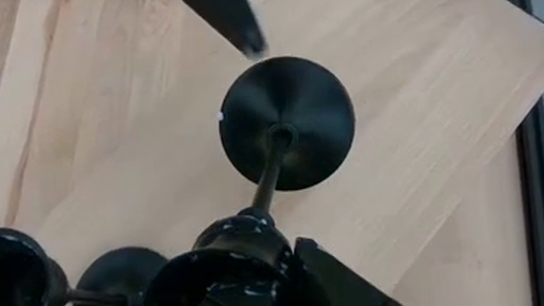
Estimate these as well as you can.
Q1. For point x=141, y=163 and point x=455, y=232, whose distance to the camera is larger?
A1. Point x=455, y=232

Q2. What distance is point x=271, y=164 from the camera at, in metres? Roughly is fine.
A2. About 0.15 metres

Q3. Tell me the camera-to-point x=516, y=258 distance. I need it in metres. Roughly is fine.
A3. About 0.45 metres

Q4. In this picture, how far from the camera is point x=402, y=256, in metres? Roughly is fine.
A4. About 0.30 metres

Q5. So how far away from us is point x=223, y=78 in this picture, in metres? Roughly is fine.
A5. About 0.34 metres

